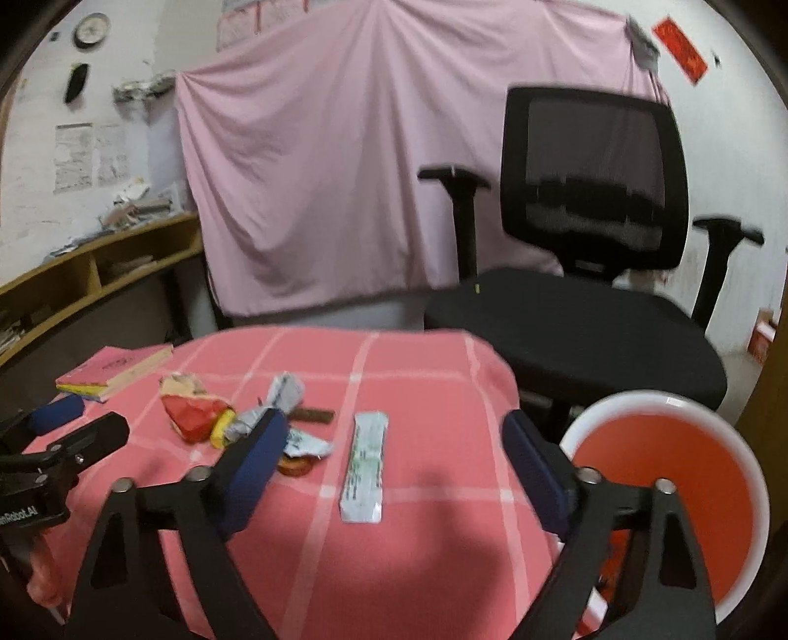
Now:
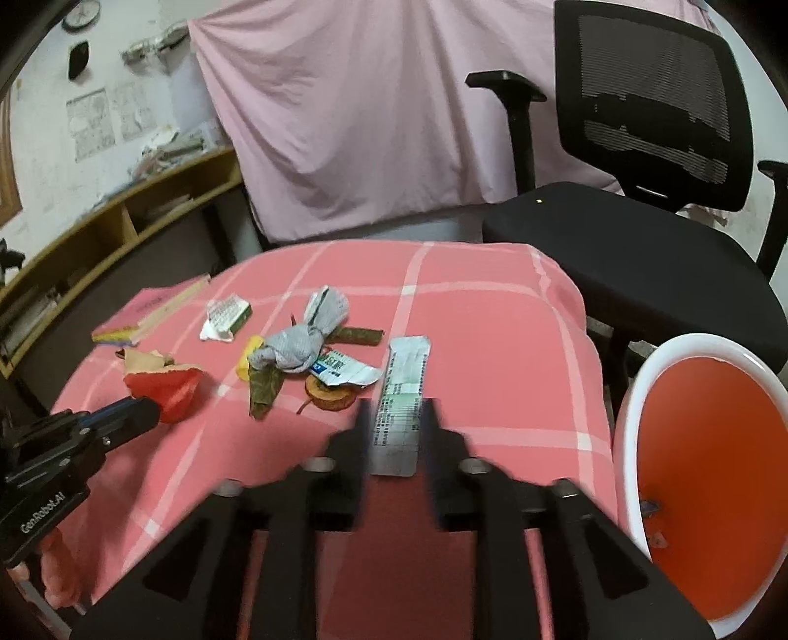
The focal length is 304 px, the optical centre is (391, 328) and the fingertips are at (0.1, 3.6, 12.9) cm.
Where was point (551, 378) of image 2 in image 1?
[477, 447]
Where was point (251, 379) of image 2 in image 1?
[225, 449]
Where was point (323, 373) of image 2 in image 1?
[286, 446]
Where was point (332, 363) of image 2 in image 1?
[292, 437]
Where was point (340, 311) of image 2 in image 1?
[298, 395]
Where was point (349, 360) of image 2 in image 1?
[306, 435]
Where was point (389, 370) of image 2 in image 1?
[355, 439]
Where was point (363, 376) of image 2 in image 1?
[318, 449]
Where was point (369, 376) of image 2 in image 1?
[324, 449]
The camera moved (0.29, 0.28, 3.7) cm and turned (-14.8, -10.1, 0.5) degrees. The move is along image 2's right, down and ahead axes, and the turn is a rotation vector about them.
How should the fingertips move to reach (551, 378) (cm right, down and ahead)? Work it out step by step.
Match in image 1: (477, 447)
Lens distortion: too large to triangulate
Depth by eye ≈ 14.1 cm
Right of the camera ≈ 8.4 cm
Down from the camera ≈ 2.6 cm
From the fingertips = (right, down, depth) - fingertips = (8.4, 2.6, 14.1) - (0.1, 3.6, 12.9) = (8.3, -1.0, 1.2) cm
Would closing now pinch that exact spot? no
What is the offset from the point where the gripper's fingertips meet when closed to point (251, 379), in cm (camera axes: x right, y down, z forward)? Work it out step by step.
Match in image 1: (225, 449)
Lens distortion: too large to triangulate
Depth by eye ≈ 14.2 cm
Right of the camera ≈ -7.1 cm
Down from the camera ≈ 2.6 cm
From the fingertips = (right, down, depth) - fingertips = (-7.1, 2.6, 14.2) - (0.1, 3.6, 12.9) = (-7.2, -1.0, 1.3) cm
Would closing now pinch that exact spot? no
